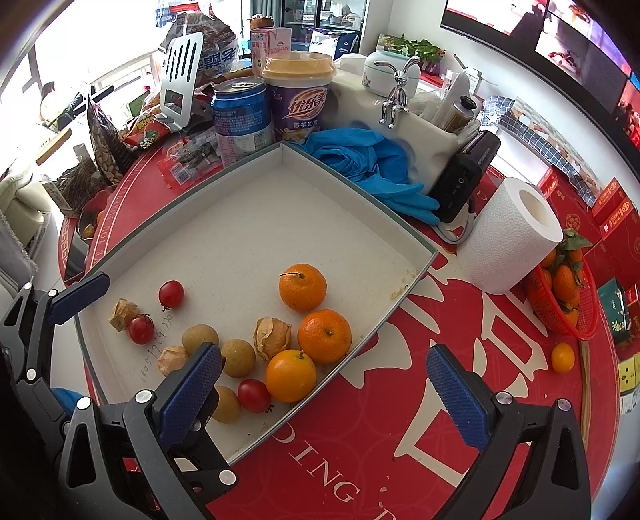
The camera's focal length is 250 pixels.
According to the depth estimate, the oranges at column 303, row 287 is 172 millimeters from the camera.
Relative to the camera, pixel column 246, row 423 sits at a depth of 148 millimeters.
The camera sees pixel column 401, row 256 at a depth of 228 millimeters.
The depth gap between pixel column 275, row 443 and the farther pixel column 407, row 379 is 31 millimeters.
